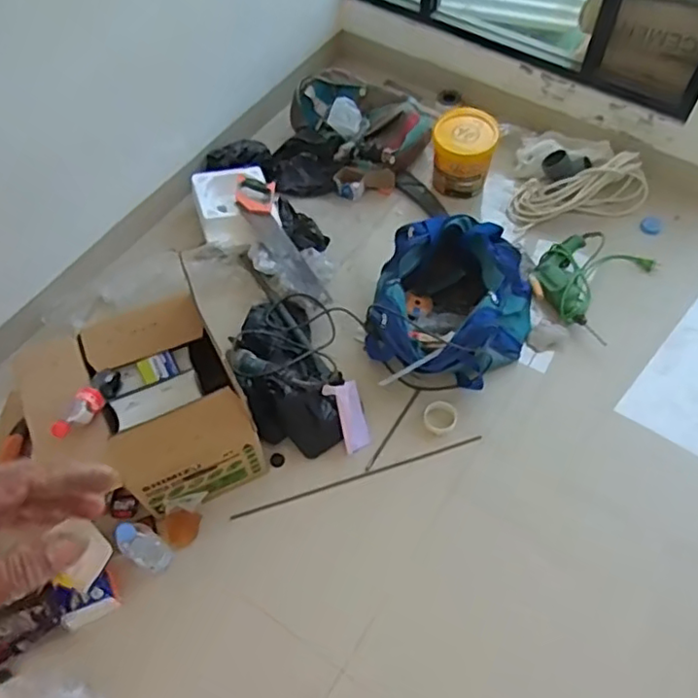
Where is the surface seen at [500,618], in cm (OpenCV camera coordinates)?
(33.1, 59.0, 136.6)

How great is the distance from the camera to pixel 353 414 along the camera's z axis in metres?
1.452

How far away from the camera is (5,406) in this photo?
1.484 meters

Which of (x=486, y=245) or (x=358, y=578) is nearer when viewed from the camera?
(x=358, y=578)

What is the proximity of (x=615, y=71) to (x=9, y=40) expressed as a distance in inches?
63.62

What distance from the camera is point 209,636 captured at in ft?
4.328

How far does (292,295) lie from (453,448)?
1.855 feet

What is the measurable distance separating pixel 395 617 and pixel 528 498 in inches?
17.18

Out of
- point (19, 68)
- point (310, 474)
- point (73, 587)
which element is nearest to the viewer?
point (73, 587)

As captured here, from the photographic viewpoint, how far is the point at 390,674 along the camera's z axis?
1.287m

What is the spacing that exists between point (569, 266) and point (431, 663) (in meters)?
1.035

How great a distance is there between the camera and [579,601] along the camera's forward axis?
140.0 cm

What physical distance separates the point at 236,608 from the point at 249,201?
3.474 feet

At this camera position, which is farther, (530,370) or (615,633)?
(530,370)

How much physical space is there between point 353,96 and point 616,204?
2.826 ft

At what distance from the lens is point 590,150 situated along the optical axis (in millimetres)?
1876

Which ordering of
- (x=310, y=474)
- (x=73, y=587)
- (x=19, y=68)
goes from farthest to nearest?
(x=19, y=68) → (x=310, y=474) → (x=73, y=587)

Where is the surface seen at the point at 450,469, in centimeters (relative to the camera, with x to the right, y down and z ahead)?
(23.6, 27.9, 145.3)

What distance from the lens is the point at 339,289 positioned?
5.567ft

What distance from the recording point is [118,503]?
1390 mm

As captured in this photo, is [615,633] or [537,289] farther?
[537,289]

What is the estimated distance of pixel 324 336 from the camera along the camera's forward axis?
5.154ft

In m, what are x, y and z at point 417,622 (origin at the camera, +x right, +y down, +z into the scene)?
(0.145, 0.579, 1.320)
